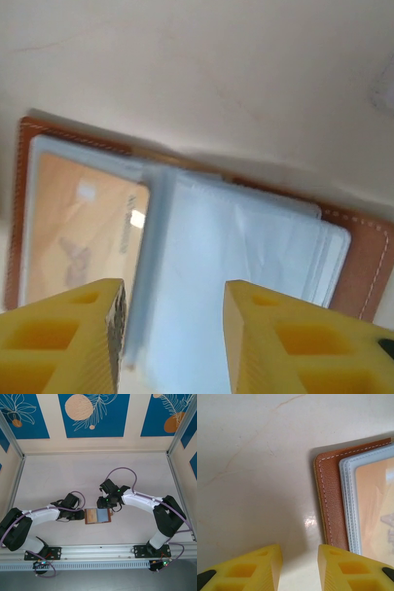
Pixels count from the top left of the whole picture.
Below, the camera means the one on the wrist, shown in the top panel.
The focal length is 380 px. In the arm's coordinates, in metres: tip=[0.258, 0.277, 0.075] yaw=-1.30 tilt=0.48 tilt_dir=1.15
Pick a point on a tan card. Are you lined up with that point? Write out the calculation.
Tan card: at (79, 230)
Where the gripper would land: (225, 231)
Gap right in the picture: about -0.067 m
Gap up in the picture: about -0.009 m
Picture right, in the arm's axes = (cos(yaw), sin(yaw)) = (cos(-1.30), sin(-1.30)) = (0.267, -0.964)
Picture up, in the arm's axes = (-sin(yaw), cos(yaw)) = (0.964, 0.267)
Move = gap right * picture right + gap up * picture up = -0.067 * (0.267, -0.964) + (-0.009) * (0.964, 0.267) = (-0.027, 0.062) m
New position = tip + move = (0.258, 0.277) + (-0.027, 0.062) = (0.231, 0.339) m
Length of the move = sqrt((-0.027)^2 + 0.062^2) = 0.068 m
Lined up (within 0.02 m)? 0.068 >= 0.02, so no
